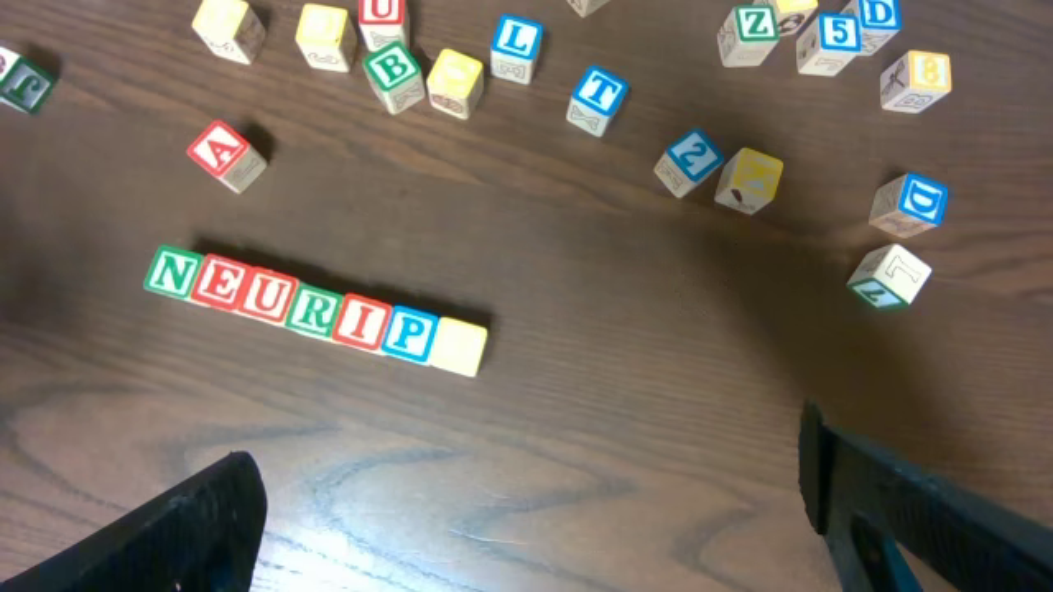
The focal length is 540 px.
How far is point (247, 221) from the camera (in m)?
0.362
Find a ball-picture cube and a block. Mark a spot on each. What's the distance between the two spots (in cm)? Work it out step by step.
Ball-picture cube: pixel (688, 161), depth: about 35.4 cm
Block: pixel (890, 277), depth: about 34.6 cm
Gap in the image plane: about 15.1 cm
Depth gap = 35.4 - 34.6 = 0.8 cm
Straight-line distance = sqrt(gap in the image plane^2 + depth gap^2) = sqrt(15.1^2 + 0.8^2) = 15.1 cm
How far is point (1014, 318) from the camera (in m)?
0.378
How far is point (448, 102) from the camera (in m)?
0.367
